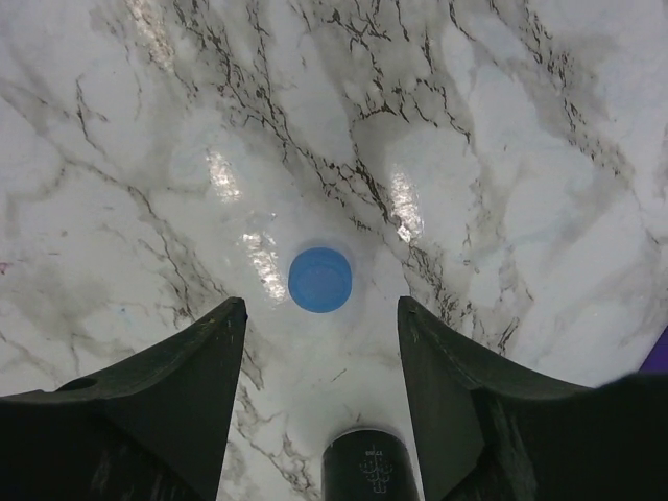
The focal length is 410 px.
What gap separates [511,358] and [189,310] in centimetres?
18.7

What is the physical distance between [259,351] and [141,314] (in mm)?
68

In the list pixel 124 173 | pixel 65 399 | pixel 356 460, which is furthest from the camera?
pixel 356 460

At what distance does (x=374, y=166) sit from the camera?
7.56 inches

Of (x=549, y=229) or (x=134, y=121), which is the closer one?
(x=134, y=121)

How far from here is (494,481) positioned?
0.063 metres

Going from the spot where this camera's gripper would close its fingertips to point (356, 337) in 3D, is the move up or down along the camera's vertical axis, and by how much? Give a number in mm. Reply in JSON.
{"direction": "down", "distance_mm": 28}

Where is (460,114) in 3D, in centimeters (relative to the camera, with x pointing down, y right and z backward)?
(-6.2, 5.5, -18.2)

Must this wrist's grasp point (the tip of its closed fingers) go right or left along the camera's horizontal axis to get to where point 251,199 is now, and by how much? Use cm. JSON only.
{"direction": "left", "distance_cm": 3.5}

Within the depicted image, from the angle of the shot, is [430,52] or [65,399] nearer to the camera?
[65,399]

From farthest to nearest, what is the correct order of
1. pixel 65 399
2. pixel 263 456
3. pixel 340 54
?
pixel 263 456 → pixel 340 54 → pixel 65 399

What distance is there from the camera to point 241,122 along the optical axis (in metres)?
0.183

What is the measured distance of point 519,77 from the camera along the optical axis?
0.176 meters

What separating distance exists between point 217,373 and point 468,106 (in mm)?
150

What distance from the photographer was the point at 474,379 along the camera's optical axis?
0.074m

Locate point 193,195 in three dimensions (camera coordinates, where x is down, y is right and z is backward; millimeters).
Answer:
(-27, -69, -197)

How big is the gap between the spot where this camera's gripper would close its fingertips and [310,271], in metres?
0.058

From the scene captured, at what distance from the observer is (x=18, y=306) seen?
222 mm

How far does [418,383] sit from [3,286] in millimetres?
228

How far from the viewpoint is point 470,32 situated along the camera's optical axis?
0.554 feet

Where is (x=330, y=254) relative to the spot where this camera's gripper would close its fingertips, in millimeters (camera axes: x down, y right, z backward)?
(-19, 3, -59)

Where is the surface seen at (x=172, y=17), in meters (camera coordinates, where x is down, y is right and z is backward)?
(-0.096, -0.067, -0.165)

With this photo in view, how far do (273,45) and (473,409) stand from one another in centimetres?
16.1

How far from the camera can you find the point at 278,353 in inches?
9.32

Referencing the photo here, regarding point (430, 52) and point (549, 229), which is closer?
point (430, 52)

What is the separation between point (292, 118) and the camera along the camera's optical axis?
0.599ft

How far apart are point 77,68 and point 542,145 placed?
209mm
